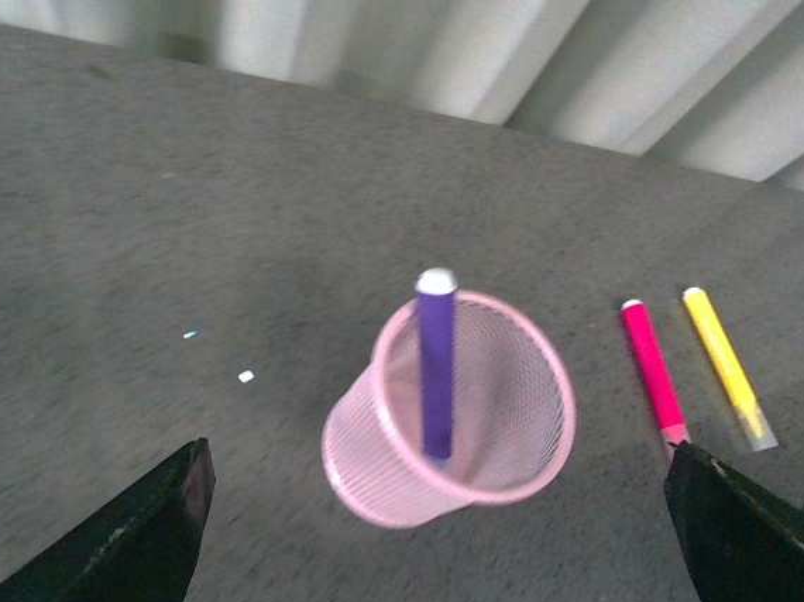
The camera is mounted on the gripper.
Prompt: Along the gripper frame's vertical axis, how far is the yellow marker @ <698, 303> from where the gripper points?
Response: 12.2 cm down

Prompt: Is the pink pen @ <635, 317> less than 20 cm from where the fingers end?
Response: No

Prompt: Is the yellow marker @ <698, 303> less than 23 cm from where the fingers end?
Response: No

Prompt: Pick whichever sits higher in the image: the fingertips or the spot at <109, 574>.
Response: The fingertips

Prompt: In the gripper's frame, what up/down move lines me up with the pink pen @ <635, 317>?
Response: 11.9 cm down

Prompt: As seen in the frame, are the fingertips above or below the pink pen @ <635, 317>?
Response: Below

